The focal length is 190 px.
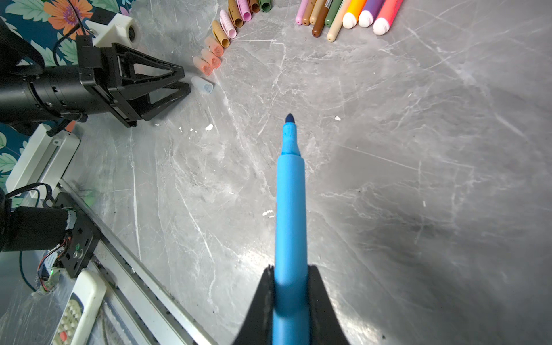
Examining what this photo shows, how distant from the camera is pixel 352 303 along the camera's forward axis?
14.8cm

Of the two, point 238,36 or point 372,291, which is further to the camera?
point 238,36

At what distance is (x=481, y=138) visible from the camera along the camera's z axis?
140 mm

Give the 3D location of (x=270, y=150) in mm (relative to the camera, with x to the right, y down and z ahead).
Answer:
(-20, -17, 215)

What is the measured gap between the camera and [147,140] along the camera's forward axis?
32.7 cm

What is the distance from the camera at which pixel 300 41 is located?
0.780 feet

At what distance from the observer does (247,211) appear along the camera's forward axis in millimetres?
208

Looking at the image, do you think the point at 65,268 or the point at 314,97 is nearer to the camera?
the point at 314,97

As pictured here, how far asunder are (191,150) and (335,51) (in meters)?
0.221

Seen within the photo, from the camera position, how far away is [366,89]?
7.36 inches

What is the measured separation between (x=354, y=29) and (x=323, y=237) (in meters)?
0.205

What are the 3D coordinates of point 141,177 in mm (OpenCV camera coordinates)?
(-237, 16, 308)

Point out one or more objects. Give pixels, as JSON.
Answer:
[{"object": "blue pen", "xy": [291, 194]}]

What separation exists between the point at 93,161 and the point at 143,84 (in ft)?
0.907

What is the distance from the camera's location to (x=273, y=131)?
0.220 meters

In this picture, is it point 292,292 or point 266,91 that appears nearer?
point 292,292

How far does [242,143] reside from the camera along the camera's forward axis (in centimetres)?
23.5

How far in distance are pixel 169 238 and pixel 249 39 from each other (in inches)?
10.95
